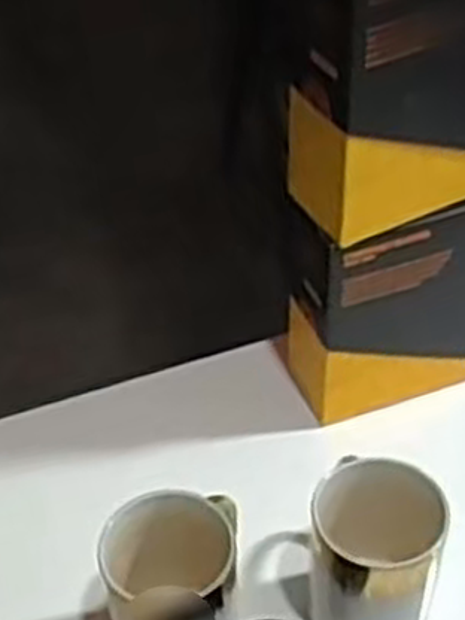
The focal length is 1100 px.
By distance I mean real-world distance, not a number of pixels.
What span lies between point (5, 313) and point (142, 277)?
297 mm

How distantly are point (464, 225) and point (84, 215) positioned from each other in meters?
1.747

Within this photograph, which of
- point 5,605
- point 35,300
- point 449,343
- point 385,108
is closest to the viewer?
point 385,108

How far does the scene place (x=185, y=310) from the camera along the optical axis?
2.225 metres

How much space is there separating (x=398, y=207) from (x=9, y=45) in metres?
2.309

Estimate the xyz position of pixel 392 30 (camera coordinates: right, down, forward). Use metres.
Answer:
(0.077, -0.133, 0.546)

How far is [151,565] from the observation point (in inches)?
23.09

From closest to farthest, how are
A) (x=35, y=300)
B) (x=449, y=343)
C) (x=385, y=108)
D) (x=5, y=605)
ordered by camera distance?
(x=385, y=108) < (x=5, y=605) < (x=449, y=343) < (x=35, y=300)

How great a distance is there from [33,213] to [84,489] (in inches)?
64.16

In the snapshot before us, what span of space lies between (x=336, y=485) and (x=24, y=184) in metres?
1.901

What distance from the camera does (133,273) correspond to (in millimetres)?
2272

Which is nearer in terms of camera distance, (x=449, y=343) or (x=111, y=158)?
(x=449, y=343)

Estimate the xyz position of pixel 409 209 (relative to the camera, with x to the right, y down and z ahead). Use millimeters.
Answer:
(101, -57, 641)

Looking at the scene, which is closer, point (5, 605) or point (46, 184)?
point (5, 605)

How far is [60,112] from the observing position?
248.9cm

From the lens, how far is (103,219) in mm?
2330

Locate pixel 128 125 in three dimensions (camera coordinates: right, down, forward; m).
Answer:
(-0.222, -0.390, 2.398)

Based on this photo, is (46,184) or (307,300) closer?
(307,300)

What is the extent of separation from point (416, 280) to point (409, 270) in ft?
0.037

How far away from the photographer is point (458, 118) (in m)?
0.620

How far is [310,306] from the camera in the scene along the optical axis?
2.304 feet

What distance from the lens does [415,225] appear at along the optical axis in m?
0.654

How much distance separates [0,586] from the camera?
2.270ft
